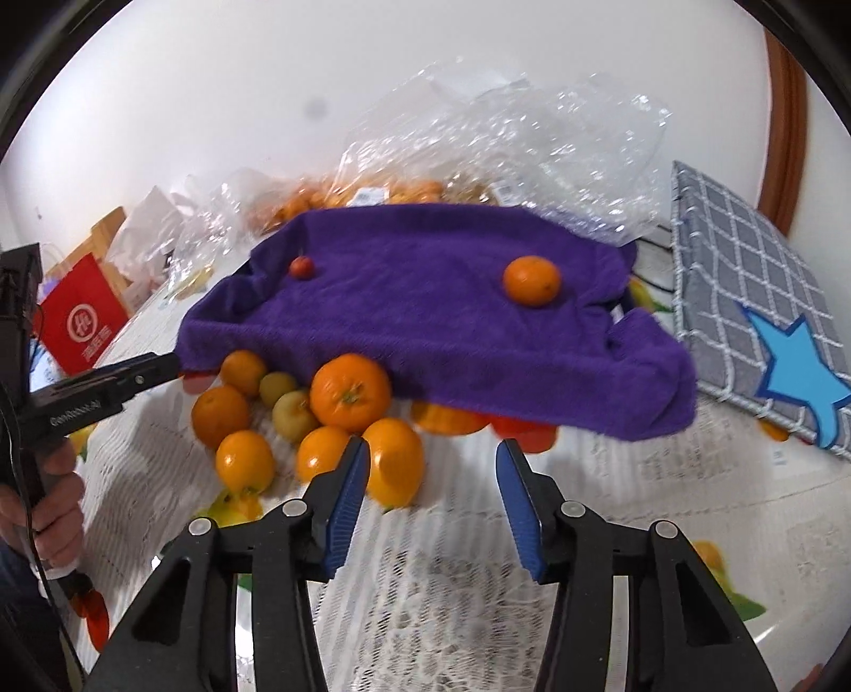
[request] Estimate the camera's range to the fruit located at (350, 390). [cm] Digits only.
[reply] 15.6
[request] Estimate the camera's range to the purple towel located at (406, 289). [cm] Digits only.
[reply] 26.0
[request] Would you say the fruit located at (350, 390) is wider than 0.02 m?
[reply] Yes
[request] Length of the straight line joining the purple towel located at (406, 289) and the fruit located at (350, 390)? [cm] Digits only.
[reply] 12.9
